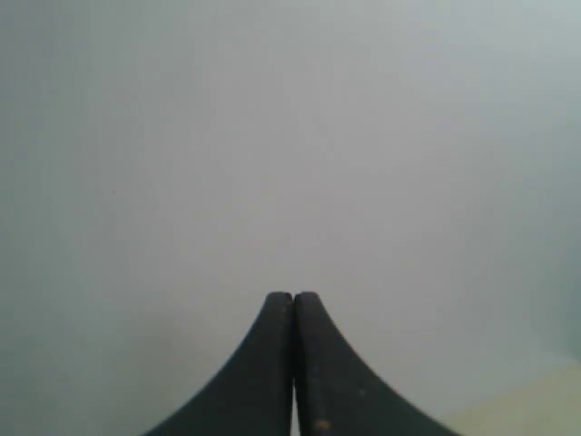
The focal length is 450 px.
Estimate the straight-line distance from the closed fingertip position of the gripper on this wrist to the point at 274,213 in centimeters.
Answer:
44.4

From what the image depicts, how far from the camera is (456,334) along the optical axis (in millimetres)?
632

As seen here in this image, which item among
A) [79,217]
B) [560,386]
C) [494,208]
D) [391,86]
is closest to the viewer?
[79,217]

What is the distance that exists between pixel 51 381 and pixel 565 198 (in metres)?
0.711

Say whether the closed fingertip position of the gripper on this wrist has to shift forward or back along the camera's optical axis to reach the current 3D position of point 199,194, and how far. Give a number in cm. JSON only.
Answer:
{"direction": "forward", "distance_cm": 42.4}

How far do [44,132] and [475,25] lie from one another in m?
0.533

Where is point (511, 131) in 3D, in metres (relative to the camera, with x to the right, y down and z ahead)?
(0.295, -0.091, 0.598)

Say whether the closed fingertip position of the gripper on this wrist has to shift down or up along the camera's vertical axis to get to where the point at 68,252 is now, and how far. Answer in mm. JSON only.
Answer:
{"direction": "down", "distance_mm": 28}

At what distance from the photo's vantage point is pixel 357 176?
574mm

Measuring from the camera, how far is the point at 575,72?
0.600 m

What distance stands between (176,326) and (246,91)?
0.304 m

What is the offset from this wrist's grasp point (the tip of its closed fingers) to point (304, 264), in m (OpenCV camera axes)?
(0.019, 0.050, 0.460)

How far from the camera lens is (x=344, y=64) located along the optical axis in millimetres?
549

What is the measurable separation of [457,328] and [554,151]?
0.275 m

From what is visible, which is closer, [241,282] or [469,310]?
[241,282]

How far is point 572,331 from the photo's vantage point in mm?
664

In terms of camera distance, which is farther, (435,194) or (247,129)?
(435,194)

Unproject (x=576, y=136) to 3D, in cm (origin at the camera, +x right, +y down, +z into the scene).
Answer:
(39.0, -8.6, 61.4)

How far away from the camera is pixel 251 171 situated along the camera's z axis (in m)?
0.551

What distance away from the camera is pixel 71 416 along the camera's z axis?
56.0 cm

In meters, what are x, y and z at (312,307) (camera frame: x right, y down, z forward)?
(0.006, 0.025, 0.106)

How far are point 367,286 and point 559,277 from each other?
28.5cm

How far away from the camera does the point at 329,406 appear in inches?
2.67

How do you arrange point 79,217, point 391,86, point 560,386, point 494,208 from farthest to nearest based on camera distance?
point 560,386
point 494,208
point 391,86
point 79,217

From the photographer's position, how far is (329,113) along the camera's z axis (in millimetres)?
555

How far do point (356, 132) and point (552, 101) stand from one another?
0.272m
